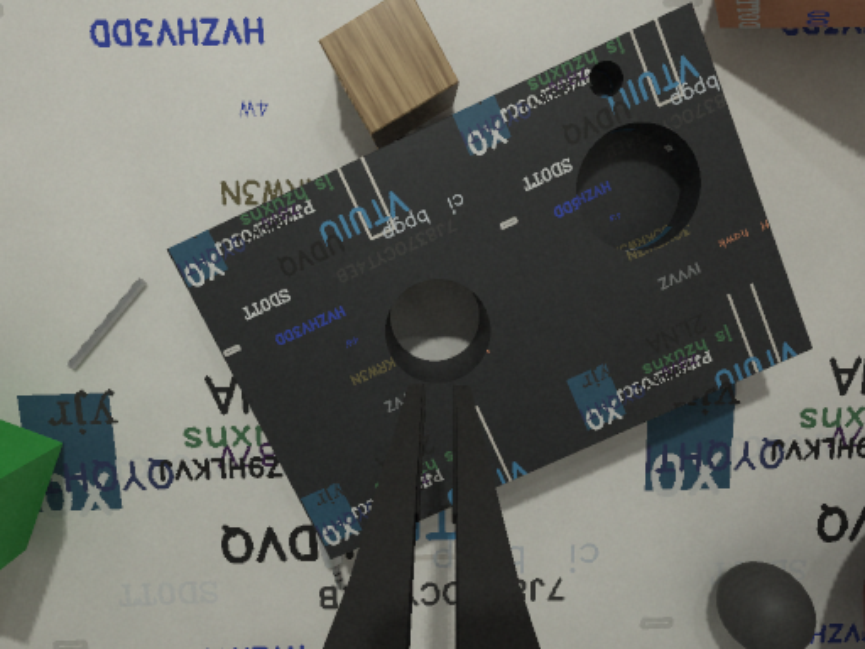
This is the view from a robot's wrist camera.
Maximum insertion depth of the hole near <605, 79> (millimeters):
13
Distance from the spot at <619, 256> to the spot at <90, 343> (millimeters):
229
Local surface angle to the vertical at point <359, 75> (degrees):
90
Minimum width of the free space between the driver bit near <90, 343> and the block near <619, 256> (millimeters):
31
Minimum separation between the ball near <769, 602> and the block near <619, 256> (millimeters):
97
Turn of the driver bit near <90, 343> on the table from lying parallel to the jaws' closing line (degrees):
49
